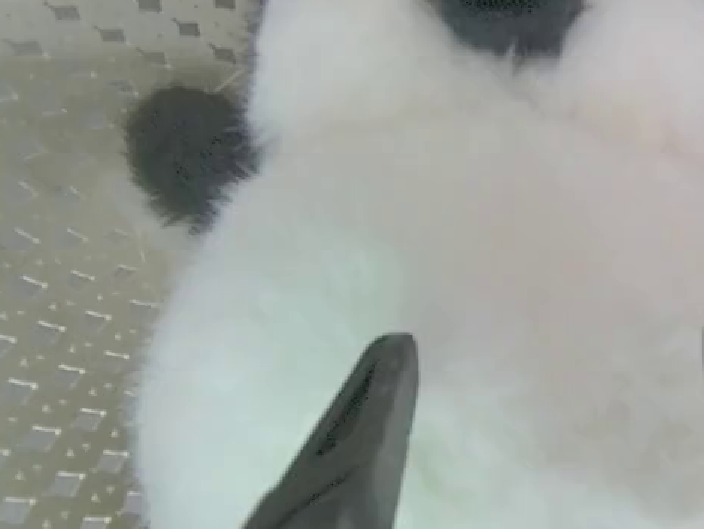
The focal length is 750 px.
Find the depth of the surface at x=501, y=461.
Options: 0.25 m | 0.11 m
0.11 m
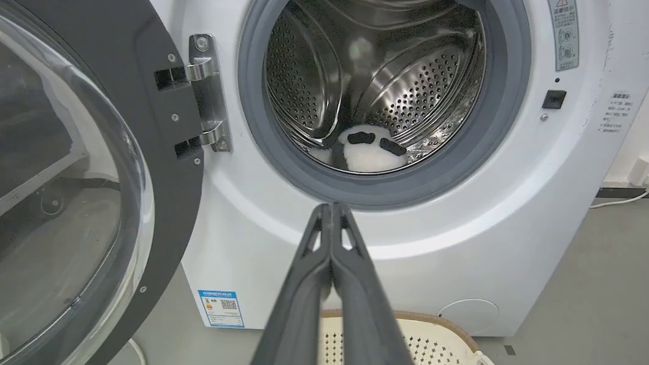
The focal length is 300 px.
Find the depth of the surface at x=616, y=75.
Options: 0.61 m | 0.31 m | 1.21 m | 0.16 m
0.31 m
